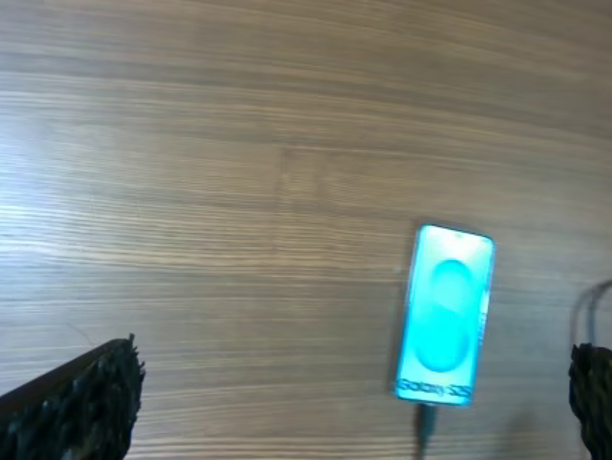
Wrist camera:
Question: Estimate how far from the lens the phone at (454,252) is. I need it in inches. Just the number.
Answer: 15.7

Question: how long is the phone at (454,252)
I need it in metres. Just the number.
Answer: 0.143

